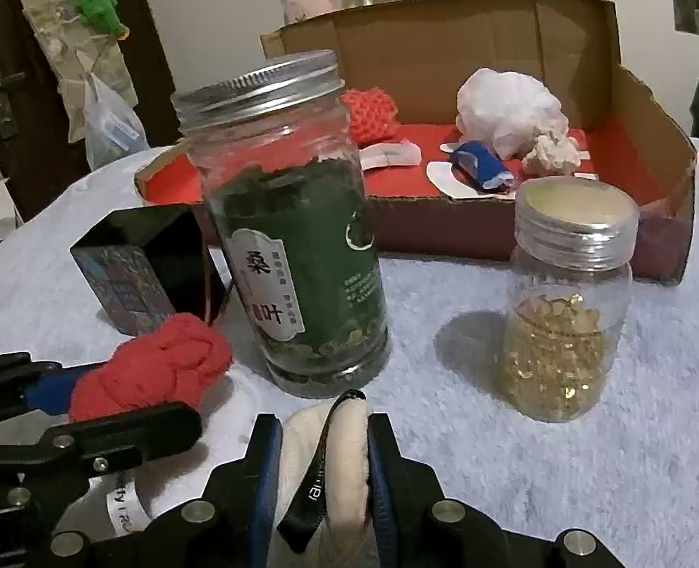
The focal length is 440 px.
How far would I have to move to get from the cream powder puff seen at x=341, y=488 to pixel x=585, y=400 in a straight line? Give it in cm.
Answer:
Approximately 9.6 centimetres
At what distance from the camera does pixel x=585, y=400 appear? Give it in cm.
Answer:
Approximately 13.6 centimetres
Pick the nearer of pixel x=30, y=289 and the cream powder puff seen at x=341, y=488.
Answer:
The cream powder puff seen at x=341, y=488
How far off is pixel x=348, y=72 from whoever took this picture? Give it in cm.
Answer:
Approximately 43.9 centimetres
